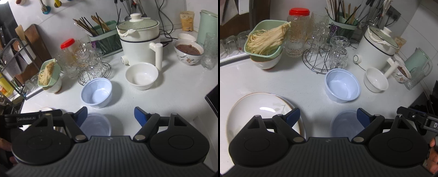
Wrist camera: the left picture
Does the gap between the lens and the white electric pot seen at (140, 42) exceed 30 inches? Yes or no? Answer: No
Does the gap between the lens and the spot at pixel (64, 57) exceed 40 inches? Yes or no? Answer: No
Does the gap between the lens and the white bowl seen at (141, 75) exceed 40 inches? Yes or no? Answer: No
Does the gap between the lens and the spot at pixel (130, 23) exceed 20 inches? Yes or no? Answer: No
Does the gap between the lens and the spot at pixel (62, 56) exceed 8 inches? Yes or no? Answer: Yes
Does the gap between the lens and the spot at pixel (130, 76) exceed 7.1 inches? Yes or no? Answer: Yes
